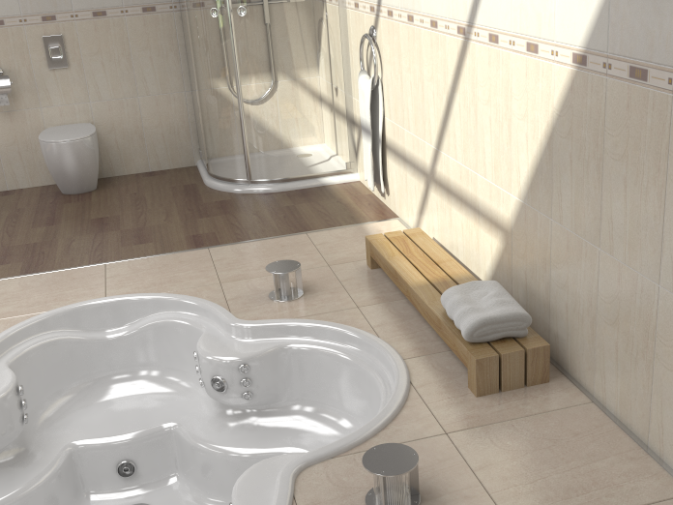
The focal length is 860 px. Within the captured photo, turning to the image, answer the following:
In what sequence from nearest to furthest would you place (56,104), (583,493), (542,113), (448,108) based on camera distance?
1. (583,493)
2. (542,113)
3. (448,108)
4. (56,104)

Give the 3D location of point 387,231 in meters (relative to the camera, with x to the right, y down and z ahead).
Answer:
(0.26, -0.10, 4.32)

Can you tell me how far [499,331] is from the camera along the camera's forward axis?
9.13ft

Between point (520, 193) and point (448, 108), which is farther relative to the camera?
point (448, 108)

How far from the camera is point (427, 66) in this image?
3.73 meters

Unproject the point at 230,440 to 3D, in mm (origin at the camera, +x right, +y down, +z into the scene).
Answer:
(-414, 736, 3348)

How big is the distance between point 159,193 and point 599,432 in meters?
3.46

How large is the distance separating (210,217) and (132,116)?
1.30 meters

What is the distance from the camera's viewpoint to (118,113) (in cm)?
563

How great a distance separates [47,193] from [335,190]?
1857 millimetres

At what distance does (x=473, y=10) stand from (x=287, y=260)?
4.18 feet

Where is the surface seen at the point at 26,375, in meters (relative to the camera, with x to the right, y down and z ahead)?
(-1.25, 0.50, 3.49)

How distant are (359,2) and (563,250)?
93.9 inches

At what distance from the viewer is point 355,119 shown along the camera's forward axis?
510 cm

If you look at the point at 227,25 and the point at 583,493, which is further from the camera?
the point at 227,25

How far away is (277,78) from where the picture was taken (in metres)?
4.94

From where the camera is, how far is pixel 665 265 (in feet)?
7.22

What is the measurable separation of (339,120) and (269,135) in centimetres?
43

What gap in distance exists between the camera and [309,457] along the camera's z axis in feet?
8.12

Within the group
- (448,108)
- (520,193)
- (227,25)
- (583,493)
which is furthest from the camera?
(227,25)

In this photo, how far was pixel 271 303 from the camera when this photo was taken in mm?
3588

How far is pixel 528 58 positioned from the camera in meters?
2.79
